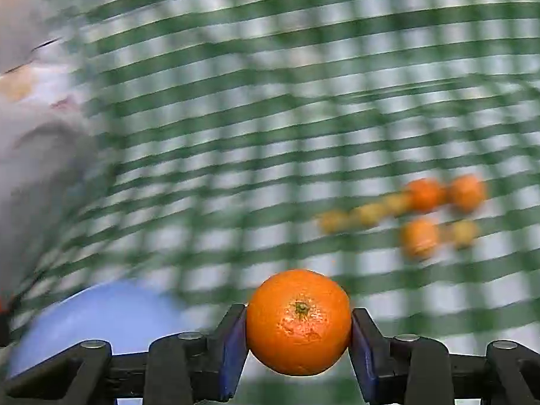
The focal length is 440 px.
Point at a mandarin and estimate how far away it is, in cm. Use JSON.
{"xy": [299, 322], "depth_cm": 12.5}
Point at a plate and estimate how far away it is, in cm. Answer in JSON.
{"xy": [109, 320], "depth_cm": 41.7}
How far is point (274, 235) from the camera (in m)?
0.490
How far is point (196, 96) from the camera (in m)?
0.681
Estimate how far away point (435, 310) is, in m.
0.366
